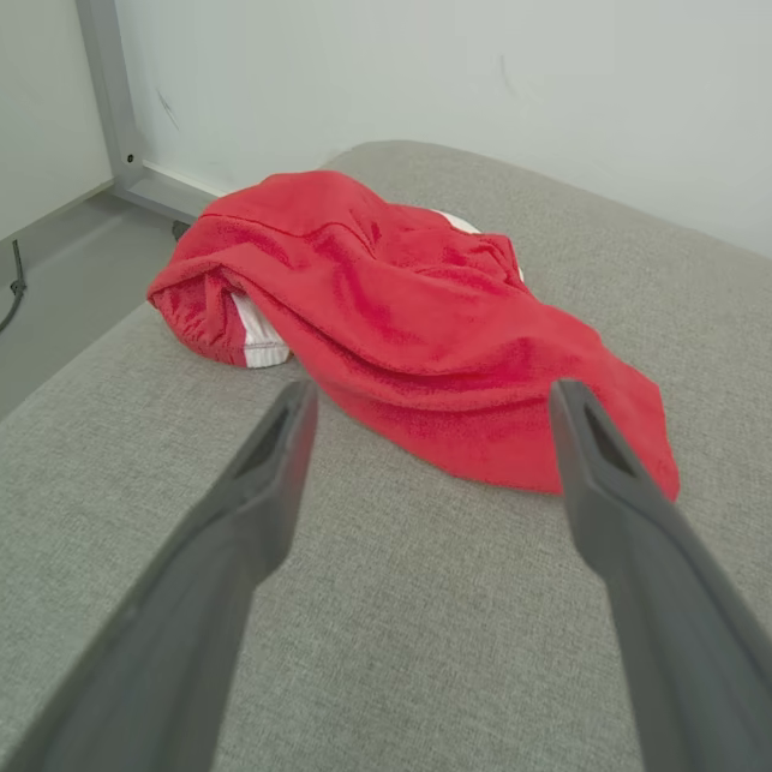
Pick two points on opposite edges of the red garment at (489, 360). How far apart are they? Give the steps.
Actual span ~ 25.9 cm
Opposite edges: (197, 221), (669, 446)
Span in pixels = sqrt((669 - 197)**2 + (446 - 221)**2) = 523 px
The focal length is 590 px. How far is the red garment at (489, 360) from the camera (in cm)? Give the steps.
Distance from the camera = focal length * actual span / span in pixels = 590 * 25.9 / 523 = 29.2 cm
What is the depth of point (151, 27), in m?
0.73
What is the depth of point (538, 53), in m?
0.58
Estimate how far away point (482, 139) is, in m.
0.66
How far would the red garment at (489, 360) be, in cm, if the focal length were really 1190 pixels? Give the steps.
Distance from the camera = focal length * actual span / span in pixels = 1190 * 25.9 / 523 = 58.9 cm
